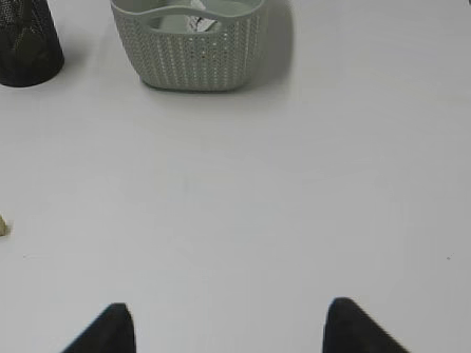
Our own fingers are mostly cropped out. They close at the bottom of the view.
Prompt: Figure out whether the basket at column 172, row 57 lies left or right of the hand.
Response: Left.

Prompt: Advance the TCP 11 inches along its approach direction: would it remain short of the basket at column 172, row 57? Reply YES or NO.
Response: YES.

